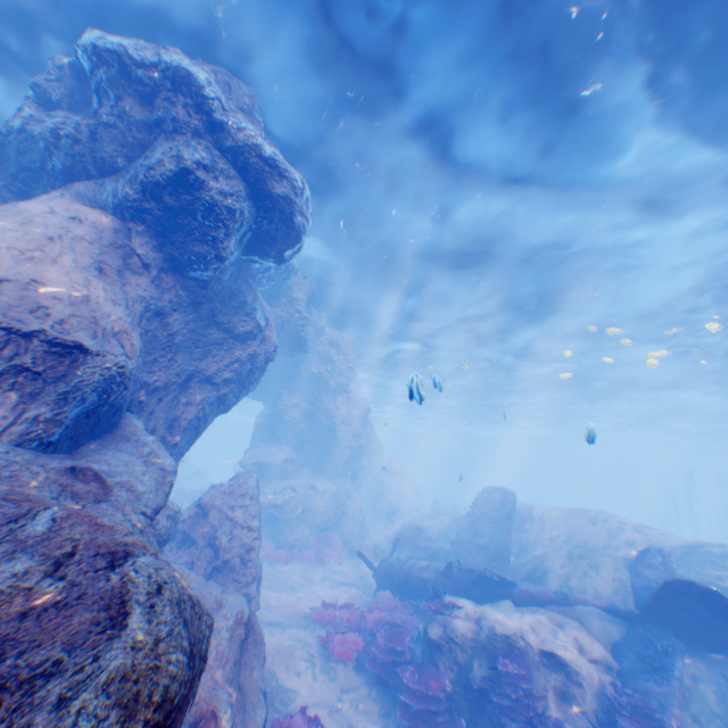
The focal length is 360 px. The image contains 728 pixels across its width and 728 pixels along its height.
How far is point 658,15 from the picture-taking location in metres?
7.20

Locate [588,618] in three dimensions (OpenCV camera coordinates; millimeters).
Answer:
(5762, 6521, 9336)

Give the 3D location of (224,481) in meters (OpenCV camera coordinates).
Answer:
(-4.28, 3.62, 11.18)

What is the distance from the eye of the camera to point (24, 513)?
9.46 ft

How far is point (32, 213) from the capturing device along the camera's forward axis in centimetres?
630

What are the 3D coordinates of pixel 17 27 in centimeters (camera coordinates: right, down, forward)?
(-801, -777, 841)

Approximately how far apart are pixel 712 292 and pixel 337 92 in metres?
17.8

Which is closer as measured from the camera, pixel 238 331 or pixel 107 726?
pixel 107 726

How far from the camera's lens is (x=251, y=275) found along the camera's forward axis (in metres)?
10.6

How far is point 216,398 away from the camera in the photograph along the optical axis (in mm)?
9961

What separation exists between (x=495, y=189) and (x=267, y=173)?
296 inches

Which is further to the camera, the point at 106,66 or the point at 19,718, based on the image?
the point at 106,66

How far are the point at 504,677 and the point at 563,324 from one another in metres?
17.3

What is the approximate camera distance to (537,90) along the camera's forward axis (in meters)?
8.72

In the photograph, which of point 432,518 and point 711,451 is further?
point 711,451

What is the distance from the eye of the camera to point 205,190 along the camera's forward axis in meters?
7.16

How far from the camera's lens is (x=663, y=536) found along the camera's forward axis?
13.6m

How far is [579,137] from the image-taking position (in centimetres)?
973

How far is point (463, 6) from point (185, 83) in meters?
5.73

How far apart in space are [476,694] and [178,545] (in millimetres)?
8443

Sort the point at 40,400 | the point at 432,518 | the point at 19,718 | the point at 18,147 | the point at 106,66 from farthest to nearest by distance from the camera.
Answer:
the point at 432,518 > the point at 18,147 > the point at 106,66 > the point at 40,400 > the point at 19,718

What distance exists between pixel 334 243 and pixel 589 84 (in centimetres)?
933

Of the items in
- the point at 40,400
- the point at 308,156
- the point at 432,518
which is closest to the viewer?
the point at 40,400
